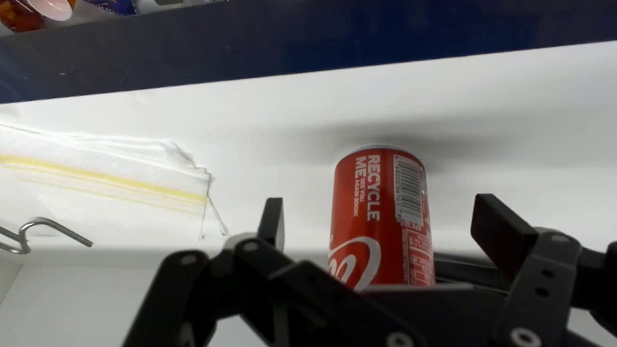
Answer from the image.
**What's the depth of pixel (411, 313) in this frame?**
86 mm.

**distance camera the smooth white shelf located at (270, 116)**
194 mm.

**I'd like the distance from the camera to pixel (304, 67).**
167 mm.

